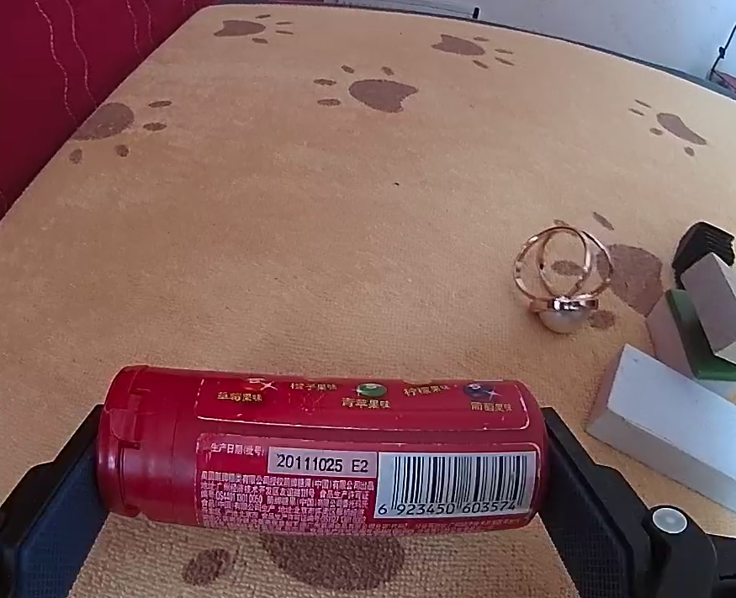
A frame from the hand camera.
[request] what is distance of the surface at x=115, y=145 to the camera
[reply] around 228mm
[request] Depth of the surface at x=706, y=452 from the viewer?
[reply] around 131mm
[request] Distance of the surface at x=162, y=428 from the lens?
[reply] around 90mm
[request] Depth comparison between the surface at x=35, y=236 and the surface at x=404, y=151: which is farther?
[reply] the surface at x=404, y=151
[request] Give me the depth of the surface at x=250, y=32.
[reply] around 343mm
[request] how far away is the surface at x=462, y=455 from the camera in this shot
[reply] around 95mm
[request] Length of the straight line joining the surface at x=35, y=236 and the surface at x=404, y=151?
[reply] around 173mm
